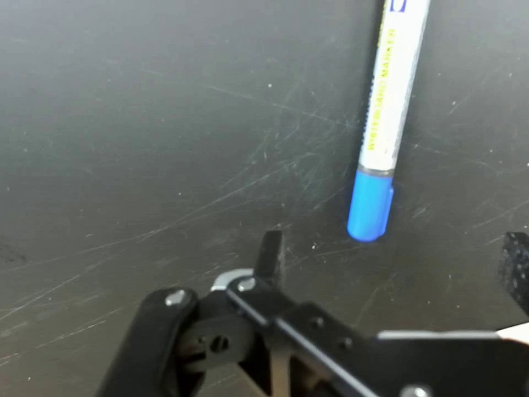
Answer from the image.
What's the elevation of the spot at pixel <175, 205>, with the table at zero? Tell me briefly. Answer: Its height is 0.000 m.
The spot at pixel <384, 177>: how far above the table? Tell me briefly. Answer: Its height is 0.020 m.
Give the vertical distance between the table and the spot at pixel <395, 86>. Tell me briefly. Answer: It's 0.023 m up.
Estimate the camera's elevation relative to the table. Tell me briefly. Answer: It's 0.200 m up.
